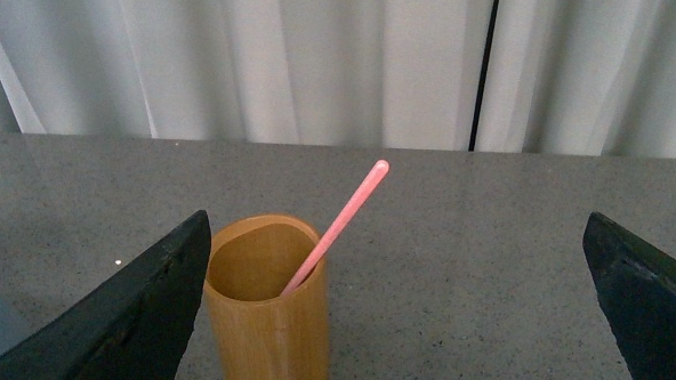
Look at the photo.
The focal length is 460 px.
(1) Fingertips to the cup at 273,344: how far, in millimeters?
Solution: It measures 215 millimeters.
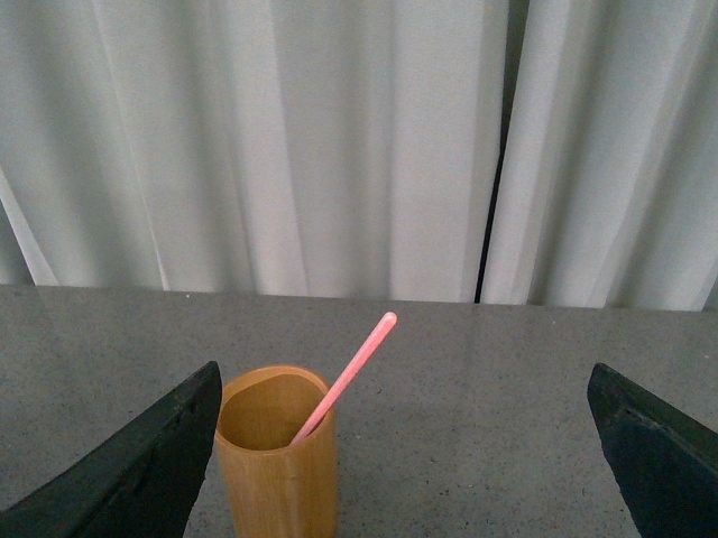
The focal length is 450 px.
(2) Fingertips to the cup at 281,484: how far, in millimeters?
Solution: It measures 209 millimeters.
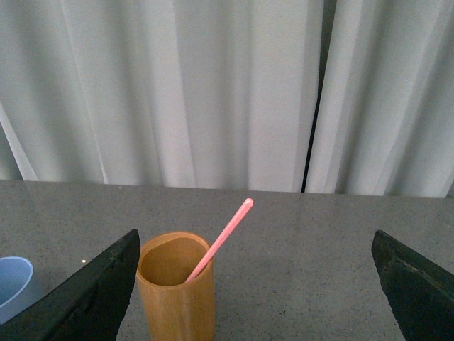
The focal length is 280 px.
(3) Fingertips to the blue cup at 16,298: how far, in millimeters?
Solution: It measures 302 millimeters.
